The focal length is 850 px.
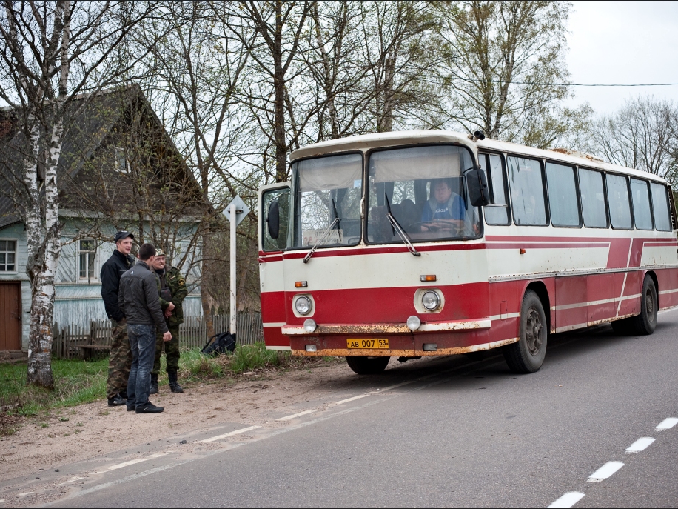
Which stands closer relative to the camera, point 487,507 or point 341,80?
point 487,507

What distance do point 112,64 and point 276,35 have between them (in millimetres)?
3390

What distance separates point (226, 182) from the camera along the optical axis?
1988cm

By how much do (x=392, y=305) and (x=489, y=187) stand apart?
2013 mm

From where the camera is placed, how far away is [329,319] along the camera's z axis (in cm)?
1052

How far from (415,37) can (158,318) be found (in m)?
11.5

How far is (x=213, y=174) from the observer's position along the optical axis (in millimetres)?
19803

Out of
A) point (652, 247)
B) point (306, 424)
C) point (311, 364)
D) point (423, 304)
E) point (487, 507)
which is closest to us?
point (487, 507)

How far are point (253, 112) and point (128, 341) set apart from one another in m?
9.17

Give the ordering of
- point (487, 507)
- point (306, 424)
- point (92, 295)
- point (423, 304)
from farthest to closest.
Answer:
point (92, 295) > point (423, 304) > point (306, 424) > point (487, 507)

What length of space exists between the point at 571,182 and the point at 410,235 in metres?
4.34

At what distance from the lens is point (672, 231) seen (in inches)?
724

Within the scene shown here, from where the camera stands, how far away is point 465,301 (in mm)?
9975

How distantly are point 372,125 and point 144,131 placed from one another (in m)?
5.09

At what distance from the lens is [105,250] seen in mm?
31059

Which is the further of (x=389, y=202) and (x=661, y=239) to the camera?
(x=661, y=239)

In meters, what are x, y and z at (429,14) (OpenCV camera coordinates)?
(1.97, -5.21, 18.46)

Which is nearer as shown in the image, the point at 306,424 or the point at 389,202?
the point at 306,424

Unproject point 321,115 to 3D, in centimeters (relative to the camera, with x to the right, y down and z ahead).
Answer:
(-37, -296, 1819)

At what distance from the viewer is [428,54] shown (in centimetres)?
1977

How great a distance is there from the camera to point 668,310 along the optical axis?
22.7m

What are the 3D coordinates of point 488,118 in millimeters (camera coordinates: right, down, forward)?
(5957, -5382, 33711)

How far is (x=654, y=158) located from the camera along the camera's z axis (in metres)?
64.0
